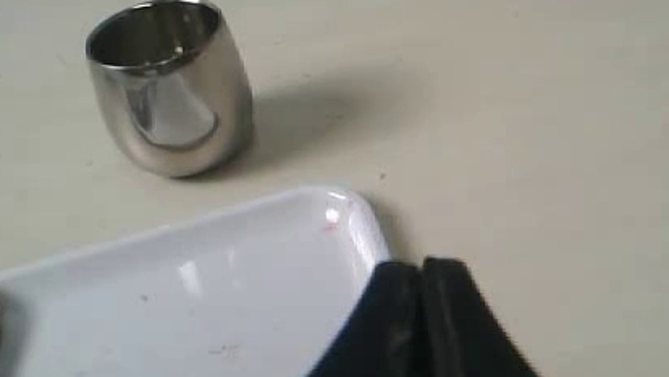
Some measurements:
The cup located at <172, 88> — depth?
37.2 cm.
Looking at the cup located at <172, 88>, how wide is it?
Maybe 7.2 cm.
